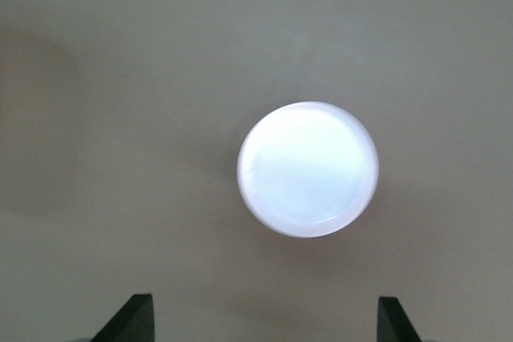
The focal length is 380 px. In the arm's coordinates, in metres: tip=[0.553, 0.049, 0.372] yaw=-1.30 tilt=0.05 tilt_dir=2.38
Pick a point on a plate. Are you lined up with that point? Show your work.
Plate: at (307, 171)
Going straight down, the gripper lands at: (295, 172)
Offset right in the image ≈ 0.017 m
Offset up in the image ≈ 0.002 m
Image right, in the arm's axes = (cos(yaw), sin(yaw)) = (cos(-1.30), sin(-1.30)) = (0.267, -0.964)
Image up, in the arm's axes = (-sin(yaw), cos(yaw)) = (0.964, 0.267)
Move = offset right × image right + offset up × image up = 0.017 × (0.267, -0.964) + 0.002 × (0.964, 0.267) = (0.006, -0.016) m
New position = tip + move = (0.553, 0.049) + (0.006, -0.016) = (0.559, 0.033) m
Distance to move = √(0.006² + (-0.016)²) = 0.017 m
Lined up (within 0.02 m)? 0.017 < 0.02, so yes
